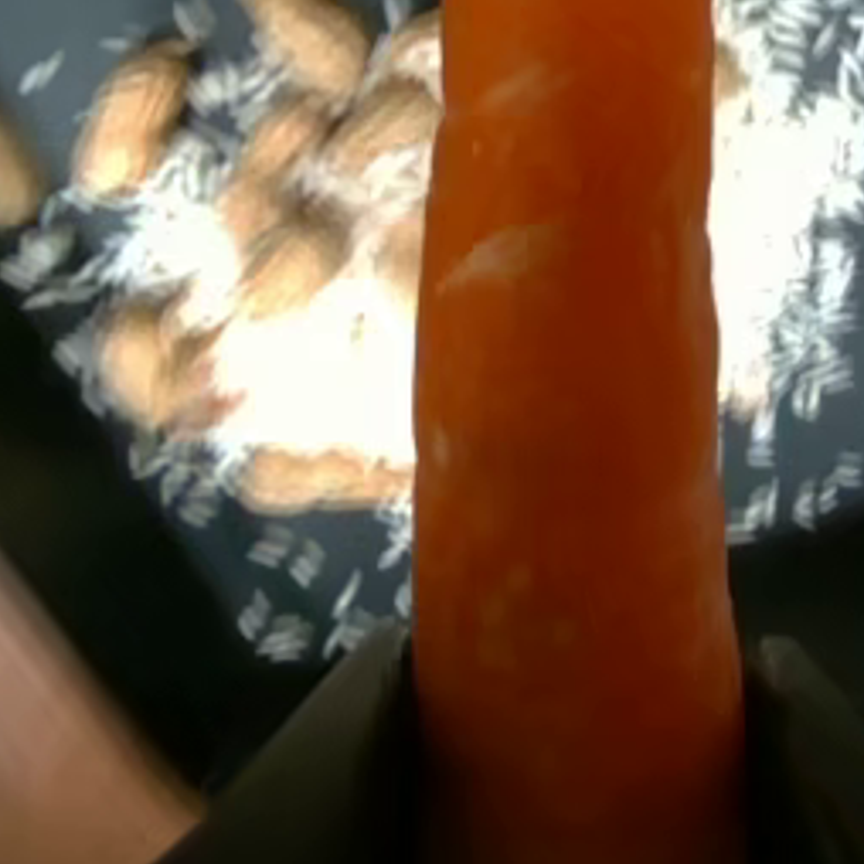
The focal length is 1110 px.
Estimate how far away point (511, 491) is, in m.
0.077
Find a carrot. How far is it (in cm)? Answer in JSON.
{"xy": [576, 648], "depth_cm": 7.4}
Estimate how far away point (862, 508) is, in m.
0.239
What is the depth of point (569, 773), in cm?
7.3
